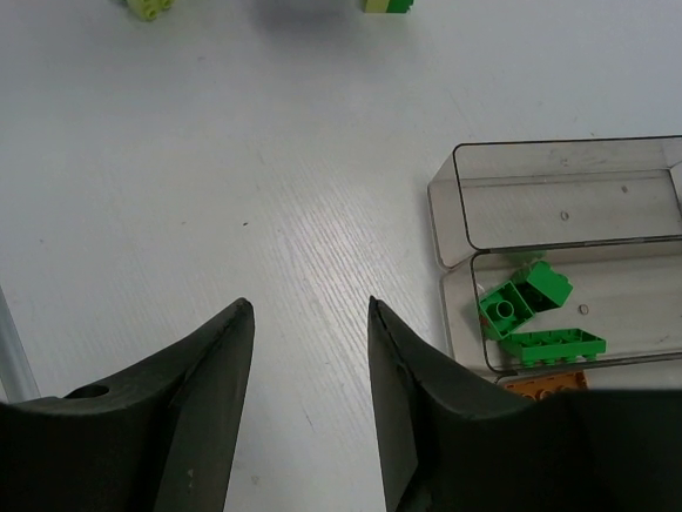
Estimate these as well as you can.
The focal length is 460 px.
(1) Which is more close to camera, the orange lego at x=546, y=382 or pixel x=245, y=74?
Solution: It's the orange lego at x=546, y=382.
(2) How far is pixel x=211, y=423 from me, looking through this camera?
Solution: The camera is 0.097 metres from pixel x=211, y=423.
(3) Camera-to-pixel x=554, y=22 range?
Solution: It's roughly 0.433 metres from the lens.
